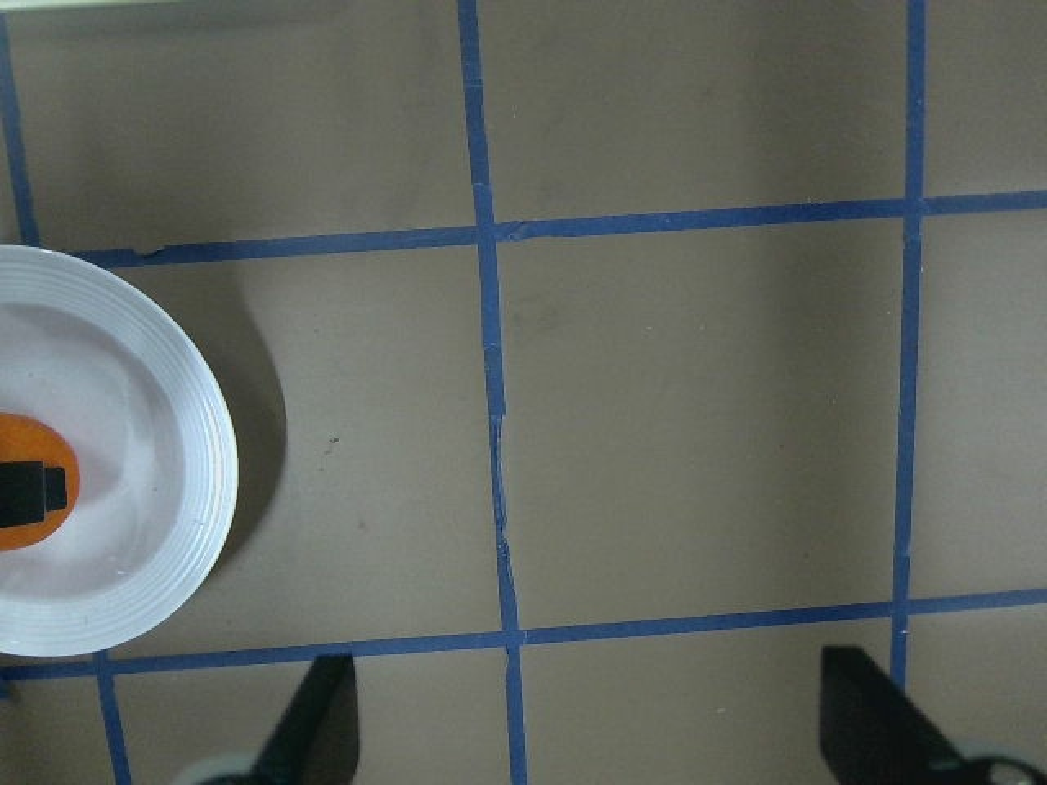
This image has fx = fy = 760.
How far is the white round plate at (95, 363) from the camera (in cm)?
41.6
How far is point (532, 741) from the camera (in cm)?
47.3
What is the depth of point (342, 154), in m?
0.408
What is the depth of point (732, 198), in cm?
42.1
